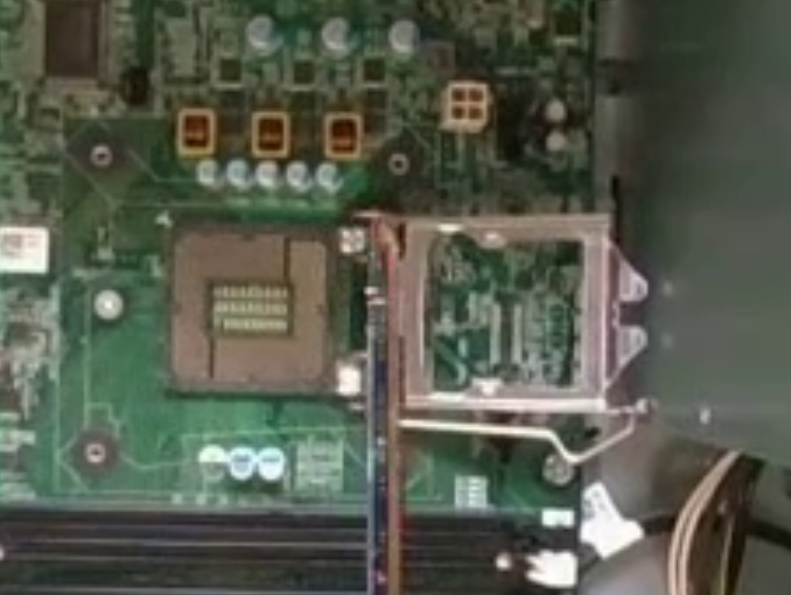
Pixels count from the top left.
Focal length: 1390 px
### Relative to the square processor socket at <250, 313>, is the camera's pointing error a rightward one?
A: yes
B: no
A

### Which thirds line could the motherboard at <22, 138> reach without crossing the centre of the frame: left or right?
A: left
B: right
A

